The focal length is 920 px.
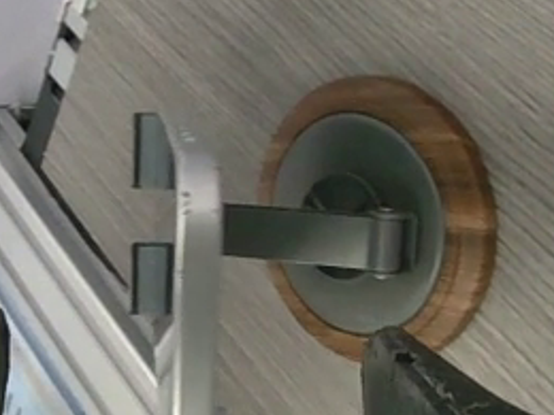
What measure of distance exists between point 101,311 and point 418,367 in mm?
323

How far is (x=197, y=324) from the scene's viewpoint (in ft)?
0.527

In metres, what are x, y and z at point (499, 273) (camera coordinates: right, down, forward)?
(0.064, 0.019, 0.273)

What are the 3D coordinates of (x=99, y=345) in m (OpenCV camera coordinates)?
(-0.085, 0.065, 0.428)

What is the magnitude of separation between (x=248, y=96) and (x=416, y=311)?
0.106m

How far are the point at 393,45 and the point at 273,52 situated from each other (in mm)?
53

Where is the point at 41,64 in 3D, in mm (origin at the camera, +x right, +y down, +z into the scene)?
(-134, -80, 512)

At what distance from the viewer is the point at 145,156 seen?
287 millimetres

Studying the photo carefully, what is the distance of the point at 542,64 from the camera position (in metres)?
0.256

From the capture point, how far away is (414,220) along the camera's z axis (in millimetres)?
276

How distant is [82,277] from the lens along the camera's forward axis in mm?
431

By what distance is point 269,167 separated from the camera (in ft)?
1.059

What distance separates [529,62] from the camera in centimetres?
25.8

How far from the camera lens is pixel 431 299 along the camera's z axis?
279mm

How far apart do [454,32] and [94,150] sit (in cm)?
19.5

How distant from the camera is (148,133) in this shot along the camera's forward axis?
284 mm
